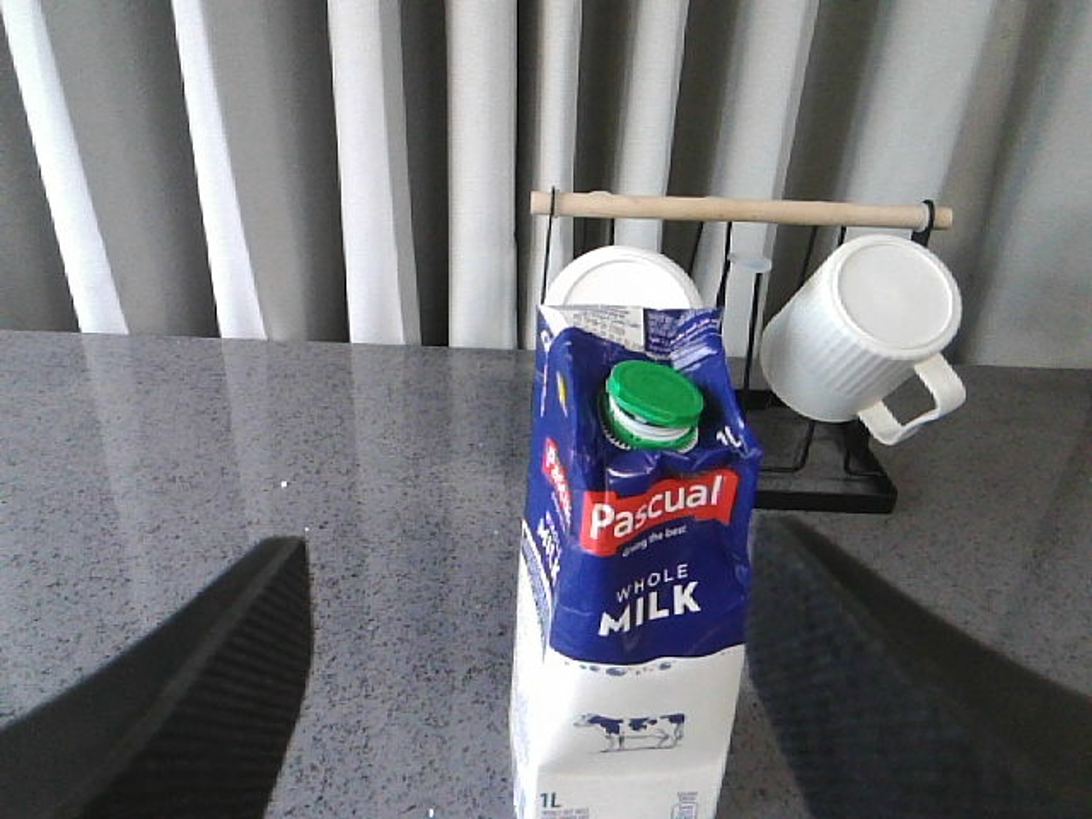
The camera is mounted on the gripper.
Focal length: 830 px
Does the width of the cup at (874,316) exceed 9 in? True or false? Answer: False
